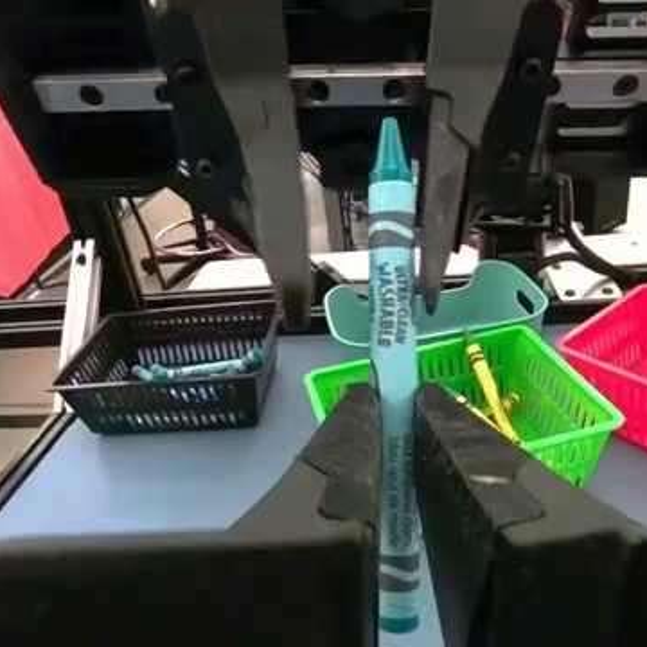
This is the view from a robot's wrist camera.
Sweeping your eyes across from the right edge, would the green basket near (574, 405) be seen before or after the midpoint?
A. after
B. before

B.

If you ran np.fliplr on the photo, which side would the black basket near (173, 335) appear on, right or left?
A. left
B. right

B.

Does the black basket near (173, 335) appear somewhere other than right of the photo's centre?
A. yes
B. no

A.

